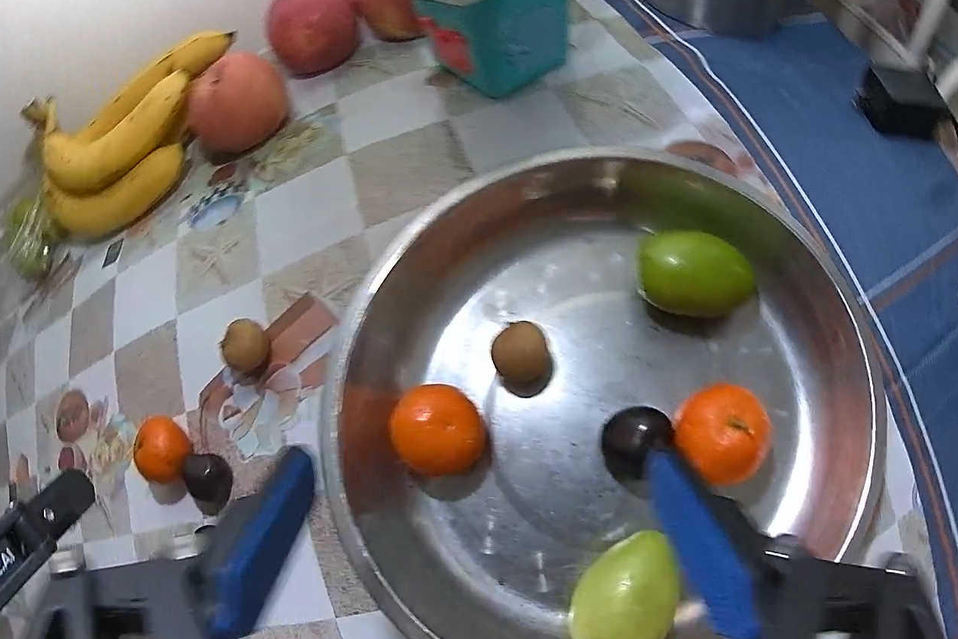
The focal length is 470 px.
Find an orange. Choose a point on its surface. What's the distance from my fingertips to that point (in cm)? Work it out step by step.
Where the fingertips would meet: at (483, 453), depth ≈ 12.9 cm
Orange: at (438, 432), depth ≈ 16.9 cm
Ahead = object depth - fingertip depth = 16.9 - 12.9 = 4.0 cm
Right of the fingertips ≈ -1.7 cm
Down from the fingertips ≈ 0.3 cm
Distance = √(ahead² + right² + down²) = √(4.0² + (-1.7)² + 0.3²) = 4.4 cm
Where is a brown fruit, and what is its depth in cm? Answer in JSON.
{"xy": [244, 346], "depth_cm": 20.5}
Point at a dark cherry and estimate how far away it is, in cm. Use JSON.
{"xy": [632, 432], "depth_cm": 16.3}
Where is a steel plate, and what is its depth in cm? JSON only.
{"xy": [475, 561], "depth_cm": 17.4}
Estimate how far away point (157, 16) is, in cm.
26.2
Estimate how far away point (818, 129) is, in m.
0.221
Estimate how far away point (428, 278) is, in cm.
20.4
